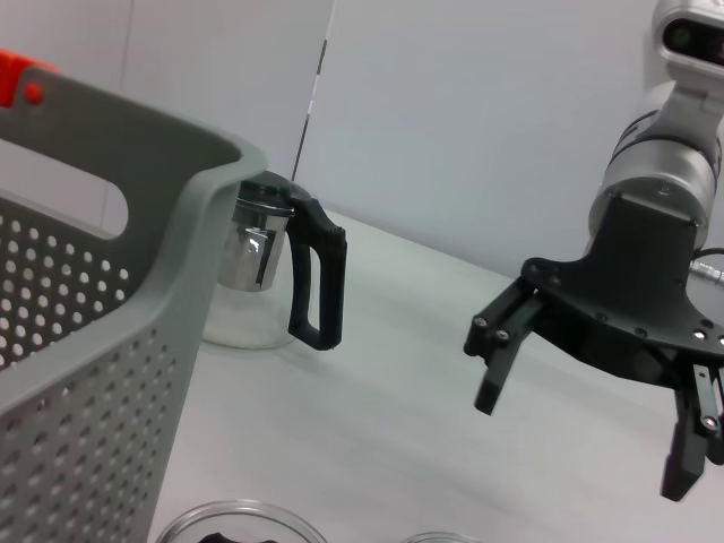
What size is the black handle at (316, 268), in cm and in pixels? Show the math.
Actual size ≈ 10.9 cm
Edges: (316, 200), (318, 349)
Size in the image = √((318 - 316)² + (349 - 200)²) = 149 px
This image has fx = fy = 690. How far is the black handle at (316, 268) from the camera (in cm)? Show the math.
Distance from the camera = focal length × actual size / size in the image = 690 × 10.9 / 149 = 50.5 cm
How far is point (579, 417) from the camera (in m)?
0.557
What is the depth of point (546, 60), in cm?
80.0
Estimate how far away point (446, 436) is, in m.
0.477
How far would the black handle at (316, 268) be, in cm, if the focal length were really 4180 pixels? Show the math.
Distance from the camera = focal length × actual size / size in the image = 4180 × 10.9 / 149 = 305.8 cm
